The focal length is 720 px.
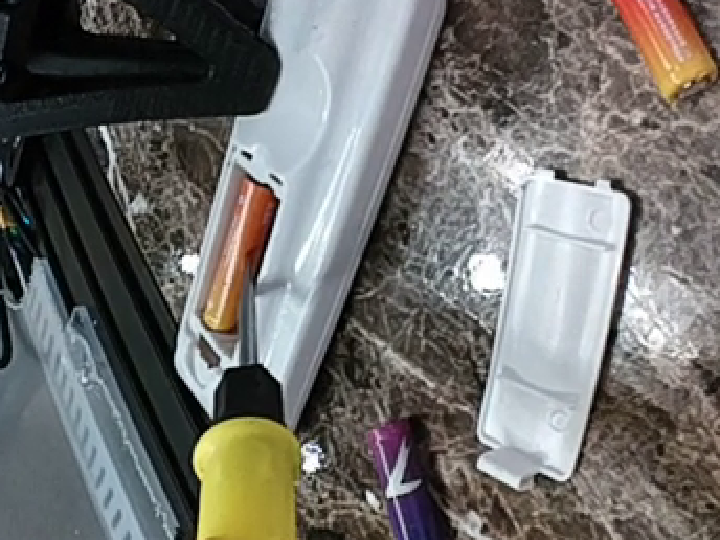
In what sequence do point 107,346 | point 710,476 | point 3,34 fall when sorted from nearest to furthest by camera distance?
point 710,476
point 3,34
point 107,346

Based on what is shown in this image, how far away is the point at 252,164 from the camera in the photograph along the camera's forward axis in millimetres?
170

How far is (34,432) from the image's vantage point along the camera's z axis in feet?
1.21

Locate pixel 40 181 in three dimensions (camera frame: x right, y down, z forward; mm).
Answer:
(-163, -45, 340)

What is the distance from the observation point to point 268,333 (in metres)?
0.17

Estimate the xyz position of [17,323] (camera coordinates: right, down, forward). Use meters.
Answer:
(-0.194, 0.033, 0.376)

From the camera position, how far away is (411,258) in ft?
0.53

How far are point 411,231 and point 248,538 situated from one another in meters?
0.09

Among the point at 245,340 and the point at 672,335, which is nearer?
the point at 672,335

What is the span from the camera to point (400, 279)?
0.16 meters

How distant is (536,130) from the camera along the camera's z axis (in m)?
0.13

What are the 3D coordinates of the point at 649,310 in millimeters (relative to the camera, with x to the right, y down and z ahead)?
(51, 8, 120)

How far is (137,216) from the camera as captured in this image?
10.27 inches

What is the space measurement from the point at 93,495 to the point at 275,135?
22.5 centimetres

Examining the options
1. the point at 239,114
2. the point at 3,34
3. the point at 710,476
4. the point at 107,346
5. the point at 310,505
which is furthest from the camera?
the point at 107,346

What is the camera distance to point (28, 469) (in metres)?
0.38

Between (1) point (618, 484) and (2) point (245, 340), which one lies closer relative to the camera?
(1) point (618, 484)

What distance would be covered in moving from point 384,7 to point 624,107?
5.4 cm

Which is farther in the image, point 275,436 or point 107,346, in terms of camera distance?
point 107,346

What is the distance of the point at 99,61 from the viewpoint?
0.515 feet

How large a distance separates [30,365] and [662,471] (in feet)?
1.10

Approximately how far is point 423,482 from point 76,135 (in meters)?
0.23

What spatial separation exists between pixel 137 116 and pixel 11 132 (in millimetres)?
30
